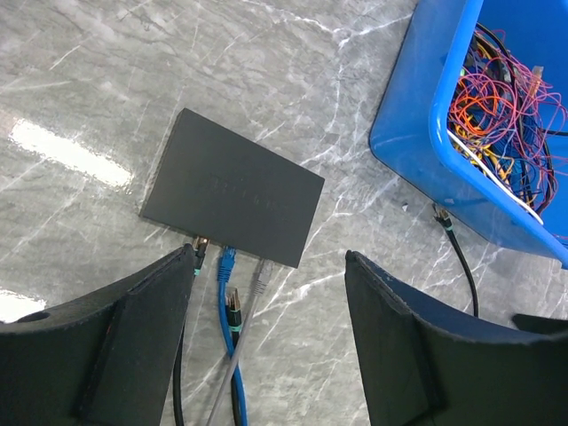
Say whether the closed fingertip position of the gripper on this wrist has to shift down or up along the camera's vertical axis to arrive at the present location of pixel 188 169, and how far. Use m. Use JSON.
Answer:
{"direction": "up", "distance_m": 0.057}

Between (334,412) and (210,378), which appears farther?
(334,412)

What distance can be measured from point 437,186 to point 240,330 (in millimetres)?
289

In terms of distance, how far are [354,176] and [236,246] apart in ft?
0.595

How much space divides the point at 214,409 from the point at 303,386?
0.108m

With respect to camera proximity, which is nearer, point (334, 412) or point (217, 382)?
point (217, 382)

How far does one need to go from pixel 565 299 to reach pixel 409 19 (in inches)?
25.67

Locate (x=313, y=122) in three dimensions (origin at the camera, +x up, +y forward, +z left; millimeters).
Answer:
(105, 393, -35)

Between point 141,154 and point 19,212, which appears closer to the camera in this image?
point 19,212

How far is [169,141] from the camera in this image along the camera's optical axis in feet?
0.962

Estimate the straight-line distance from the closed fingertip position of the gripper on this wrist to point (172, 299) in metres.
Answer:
0.045

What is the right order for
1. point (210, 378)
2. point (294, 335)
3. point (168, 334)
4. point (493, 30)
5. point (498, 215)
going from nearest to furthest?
point (168, 334) < point (210, 378) < point (294, 335) < point (498, 215) < point (493, 30)

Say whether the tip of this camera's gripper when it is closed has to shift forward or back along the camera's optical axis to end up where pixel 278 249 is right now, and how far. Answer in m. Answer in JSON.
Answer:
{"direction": "forward", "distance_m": 0.195}

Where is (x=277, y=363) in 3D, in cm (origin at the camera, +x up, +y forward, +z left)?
(-16.0, 37.4, 0.6)

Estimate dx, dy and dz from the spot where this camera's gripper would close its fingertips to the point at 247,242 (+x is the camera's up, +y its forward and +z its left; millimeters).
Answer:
(-8, 178, 28)

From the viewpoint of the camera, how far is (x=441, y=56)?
1.123 ft

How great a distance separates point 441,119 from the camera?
1.018 ft

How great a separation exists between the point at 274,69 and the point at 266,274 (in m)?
0.214

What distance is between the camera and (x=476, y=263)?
55.3cm

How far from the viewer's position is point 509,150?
0.455m

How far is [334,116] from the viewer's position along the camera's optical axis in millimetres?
406

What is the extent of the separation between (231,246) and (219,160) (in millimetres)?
79

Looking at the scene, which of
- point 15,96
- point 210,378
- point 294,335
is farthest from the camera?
point 294,335

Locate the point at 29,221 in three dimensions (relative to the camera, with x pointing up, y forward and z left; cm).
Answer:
(-0.5, 26.3, 19.4)

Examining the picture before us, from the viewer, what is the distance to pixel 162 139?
1.022 ft

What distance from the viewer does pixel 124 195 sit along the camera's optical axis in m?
0.296

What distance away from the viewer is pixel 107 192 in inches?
11.42
